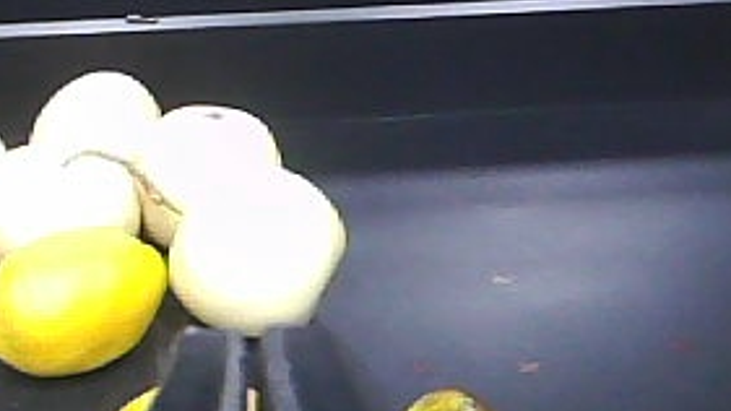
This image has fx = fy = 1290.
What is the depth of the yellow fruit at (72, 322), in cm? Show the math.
Real span: about 6.4 cm
Endpoints: (72, 232), (72, 373)
Span in pixels = 373 - 232 = 141 px
Distance = focal length * real span / span in pixels = 1290 * 6.4 / 141 = 58.6 cm
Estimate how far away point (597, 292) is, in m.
0.653
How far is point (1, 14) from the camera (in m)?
0.917
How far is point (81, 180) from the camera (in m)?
0.646
